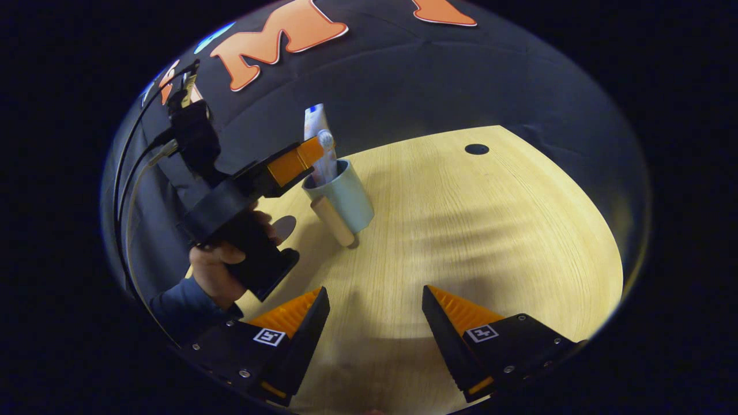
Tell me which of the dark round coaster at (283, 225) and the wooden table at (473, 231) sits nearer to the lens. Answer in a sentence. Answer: In this photo, of the dark round coaster at (283, 225) and the wooden table at (473, 231), the one closer to the camera is the wooden table.
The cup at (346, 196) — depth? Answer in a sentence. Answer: The cup at (346, 196) has a depth from the camera of 24.0 cm.
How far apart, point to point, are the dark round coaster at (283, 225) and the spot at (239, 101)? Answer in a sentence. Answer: Taking depth into account, the dark round coaster at (283, 225) and the spot at (239, 101) are 43.9 cm apart.
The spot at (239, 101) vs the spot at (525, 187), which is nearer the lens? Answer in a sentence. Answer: Of the spot at (239, 101) and the spot at (525, 187), the lower depth value goes to the spot at (525, 187).
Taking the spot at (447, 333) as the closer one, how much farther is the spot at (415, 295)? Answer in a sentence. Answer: The extra depth of the spot at (415, 295) over the spot at (447, 333) is 9.8 cm.
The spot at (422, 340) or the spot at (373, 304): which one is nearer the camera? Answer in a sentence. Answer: Between the spot at (373, 304) and the spot at (422, 340), the nearer to the camera turns out to be the spot at (422, 340).
